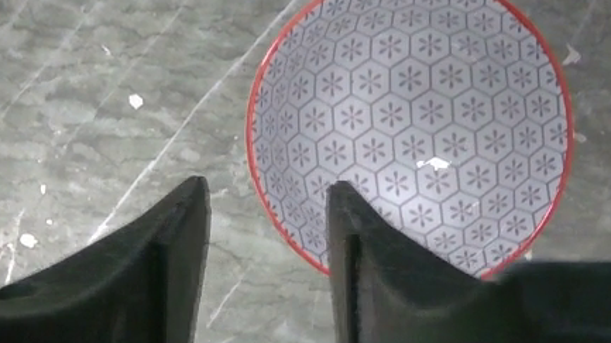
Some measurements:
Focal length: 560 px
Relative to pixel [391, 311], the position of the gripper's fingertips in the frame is higher.
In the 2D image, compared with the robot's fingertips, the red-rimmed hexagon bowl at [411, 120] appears higher.
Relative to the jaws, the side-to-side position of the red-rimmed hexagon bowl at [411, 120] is 5.6 cm to the right.
